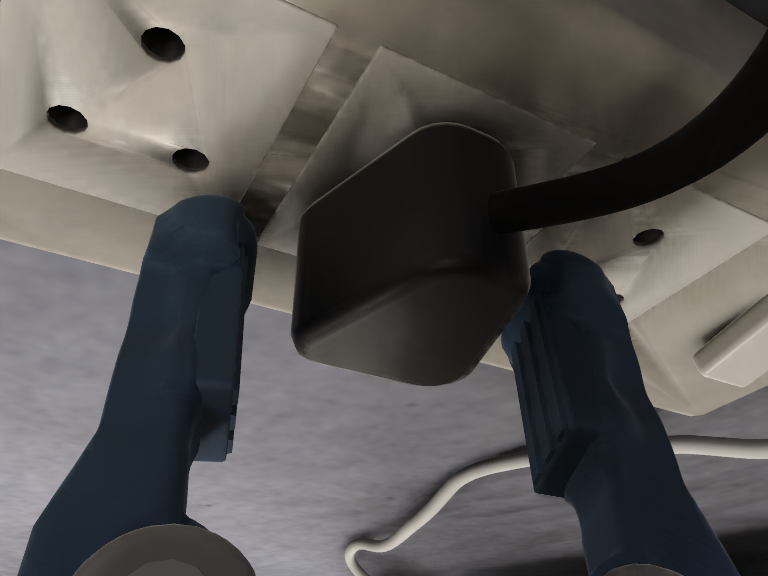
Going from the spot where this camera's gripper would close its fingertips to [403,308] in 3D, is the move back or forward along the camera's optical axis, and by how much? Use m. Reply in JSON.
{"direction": "back", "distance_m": 0.025}

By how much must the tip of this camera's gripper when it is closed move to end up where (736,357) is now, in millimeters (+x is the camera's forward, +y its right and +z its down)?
(33, 80, 17)

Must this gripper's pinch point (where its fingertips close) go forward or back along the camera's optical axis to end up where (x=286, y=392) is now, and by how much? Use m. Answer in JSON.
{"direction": "forward", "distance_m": 0.143}

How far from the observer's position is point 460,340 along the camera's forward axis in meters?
0.106

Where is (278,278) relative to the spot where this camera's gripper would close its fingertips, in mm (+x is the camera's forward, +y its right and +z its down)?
(18, -22, 0)

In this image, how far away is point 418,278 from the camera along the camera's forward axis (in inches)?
3.64

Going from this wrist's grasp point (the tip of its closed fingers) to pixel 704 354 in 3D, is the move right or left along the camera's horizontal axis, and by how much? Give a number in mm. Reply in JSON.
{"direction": "right", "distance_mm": 75}

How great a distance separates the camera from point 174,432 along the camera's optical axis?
0.079 m

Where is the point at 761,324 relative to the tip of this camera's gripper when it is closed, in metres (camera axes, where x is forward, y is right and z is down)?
(0.027, 0.082, 0.010)

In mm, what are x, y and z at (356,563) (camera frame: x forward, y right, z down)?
(470, -19, 189)

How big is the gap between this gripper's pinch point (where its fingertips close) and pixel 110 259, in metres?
0.055

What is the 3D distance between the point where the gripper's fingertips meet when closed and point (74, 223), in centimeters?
5.8

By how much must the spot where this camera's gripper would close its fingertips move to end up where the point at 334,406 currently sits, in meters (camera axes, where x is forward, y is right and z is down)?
(0.155, -0.020, 0.050)

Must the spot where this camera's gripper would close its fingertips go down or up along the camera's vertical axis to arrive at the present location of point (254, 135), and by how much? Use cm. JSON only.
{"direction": "up", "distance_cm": 2.2}

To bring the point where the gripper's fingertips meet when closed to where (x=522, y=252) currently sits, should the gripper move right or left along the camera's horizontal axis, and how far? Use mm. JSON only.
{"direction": "right", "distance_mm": 19}

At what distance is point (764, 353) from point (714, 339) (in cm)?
1.1

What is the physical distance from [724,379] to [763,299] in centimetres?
2.2

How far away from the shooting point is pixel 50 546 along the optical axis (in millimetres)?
65

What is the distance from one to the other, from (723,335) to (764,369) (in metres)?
0.014

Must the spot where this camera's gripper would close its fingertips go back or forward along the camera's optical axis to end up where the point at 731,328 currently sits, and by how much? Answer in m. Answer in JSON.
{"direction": "forward", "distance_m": 0.033}
